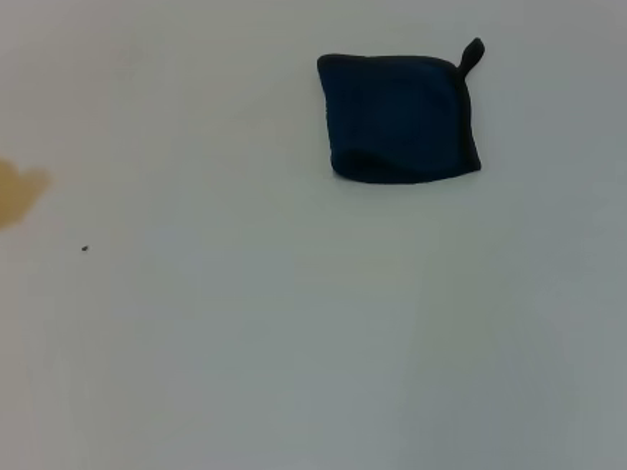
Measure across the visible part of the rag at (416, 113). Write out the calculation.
True span ≈ 10.5 cm
Edges: (328, 124), (469, 108)
Span in pixels = sqrt((469 - 328)^2 + (124 - 108)^2) = 142 px
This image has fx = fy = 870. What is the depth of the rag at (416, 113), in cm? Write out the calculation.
Distance = focal length * true span / span in pixels = 870 * 10.5 / 142 = 64.3 cm
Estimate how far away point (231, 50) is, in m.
0.684
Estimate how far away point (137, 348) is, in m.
0.540
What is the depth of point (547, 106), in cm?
65.1
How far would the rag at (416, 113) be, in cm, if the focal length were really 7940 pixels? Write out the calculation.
Distance = focal length * true span / span in pixels = 7940 * 10.5 / 142 = 587.1 cm
